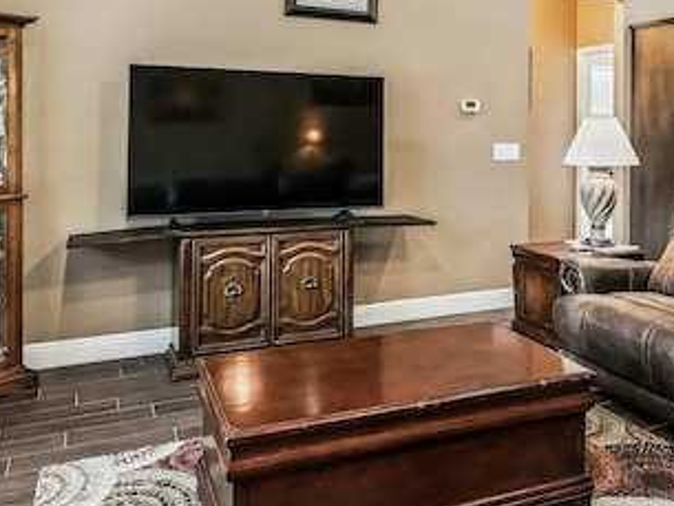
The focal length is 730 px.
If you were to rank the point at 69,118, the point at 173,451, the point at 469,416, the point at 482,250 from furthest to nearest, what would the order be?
1. the point at 482,250
2. the point at 69,118
3. the point at 173,451
4. the point at 469,416

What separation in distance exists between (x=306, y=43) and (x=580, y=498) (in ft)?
10.4

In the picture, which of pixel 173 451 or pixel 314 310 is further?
pixel 314 310

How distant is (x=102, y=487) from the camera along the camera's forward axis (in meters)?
2.83

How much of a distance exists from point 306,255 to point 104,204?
1.14 metres

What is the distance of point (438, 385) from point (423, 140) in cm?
285

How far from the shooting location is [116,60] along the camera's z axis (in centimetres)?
418

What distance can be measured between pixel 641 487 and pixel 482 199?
112 inches

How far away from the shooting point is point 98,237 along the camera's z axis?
4.02m

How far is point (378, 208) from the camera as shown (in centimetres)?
484

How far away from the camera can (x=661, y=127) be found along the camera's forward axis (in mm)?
5348

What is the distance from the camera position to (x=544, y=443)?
7.84 feet

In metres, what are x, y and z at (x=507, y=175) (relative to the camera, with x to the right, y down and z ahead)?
(1.25, -0.57, 5.18)

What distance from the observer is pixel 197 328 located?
404 cm

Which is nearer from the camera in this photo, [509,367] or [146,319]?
[509,367]

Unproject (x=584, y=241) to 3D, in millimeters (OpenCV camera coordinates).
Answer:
(1504, -66, 4278)

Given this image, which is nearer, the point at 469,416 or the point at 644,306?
the point at 469,416

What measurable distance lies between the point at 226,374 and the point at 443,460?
2.45 feet

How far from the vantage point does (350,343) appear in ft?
9.29

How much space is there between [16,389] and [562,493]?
2.68 meters

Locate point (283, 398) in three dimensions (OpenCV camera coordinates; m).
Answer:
(-0.14, 0.42, 2.26)

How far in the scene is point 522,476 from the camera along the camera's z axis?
238cm

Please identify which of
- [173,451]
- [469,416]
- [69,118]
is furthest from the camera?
[69,118]
